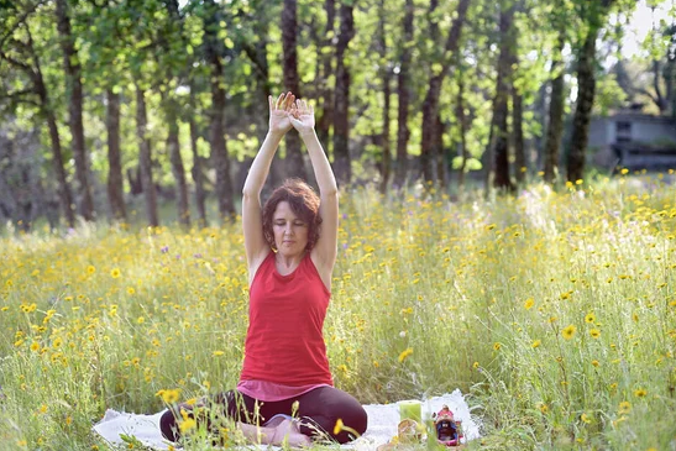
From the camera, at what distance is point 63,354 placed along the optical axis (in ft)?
14.7

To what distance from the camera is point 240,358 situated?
5.15 metres

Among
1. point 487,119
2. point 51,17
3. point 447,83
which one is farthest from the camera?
point 487,119

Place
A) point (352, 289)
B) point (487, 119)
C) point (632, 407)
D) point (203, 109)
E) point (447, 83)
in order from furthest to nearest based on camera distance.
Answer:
point (487, 119)
point (447, 83)
point (203, 109)
point (352, 289)
point (632, 407)

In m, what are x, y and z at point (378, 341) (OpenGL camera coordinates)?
(0.27, -0.78, -5.15)

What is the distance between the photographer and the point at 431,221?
827 centimetres

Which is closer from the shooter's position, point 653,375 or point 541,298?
point 653,375

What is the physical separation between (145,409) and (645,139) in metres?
46.6

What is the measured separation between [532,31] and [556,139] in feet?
8.82

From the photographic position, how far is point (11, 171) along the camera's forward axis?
25.7 meters

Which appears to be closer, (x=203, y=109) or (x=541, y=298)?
(x=541, y=298)

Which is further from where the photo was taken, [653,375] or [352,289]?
[352,289]

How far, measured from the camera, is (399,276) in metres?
6.13

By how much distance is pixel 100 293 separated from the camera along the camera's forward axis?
259 inches

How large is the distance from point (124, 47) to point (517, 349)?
7851mm

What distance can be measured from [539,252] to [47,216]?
80.7 ft

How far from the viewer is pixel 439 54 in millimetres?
13914

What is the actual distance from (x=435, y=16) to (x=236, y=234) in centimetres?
758

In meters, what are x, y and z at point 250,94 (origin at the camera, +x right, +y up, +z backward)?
(-1.74, 2.60, -15.23)

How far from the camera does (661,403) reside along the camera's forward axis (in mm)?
3047

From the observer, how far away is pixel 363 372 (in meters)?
5.13

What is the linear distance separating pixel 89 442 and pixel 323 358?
4.40 ft

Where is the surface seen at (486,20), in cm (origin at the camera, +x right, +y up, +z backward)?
(288, 399, -1498)
